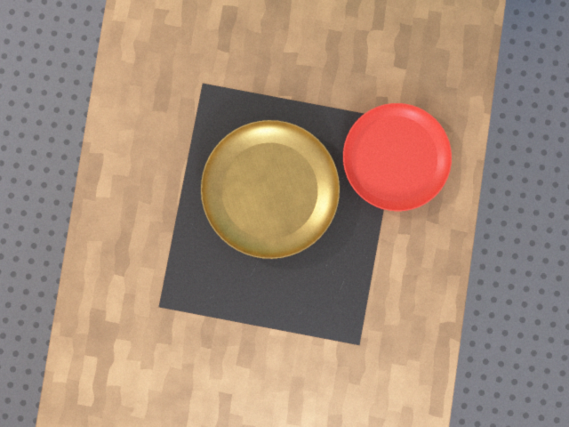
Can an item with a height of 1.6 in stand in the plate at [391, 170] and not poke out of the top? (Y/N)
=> N
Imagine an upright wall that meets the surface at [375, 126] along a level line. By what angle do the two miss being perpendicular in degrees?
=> approximately 0 deg
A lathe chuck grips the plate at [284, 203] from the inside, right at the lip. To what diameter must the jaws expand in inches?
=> approximately 10.0 in
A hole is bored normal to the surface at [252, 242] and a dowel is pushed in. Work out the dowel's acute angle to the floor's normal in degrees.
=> approximately 29 deg
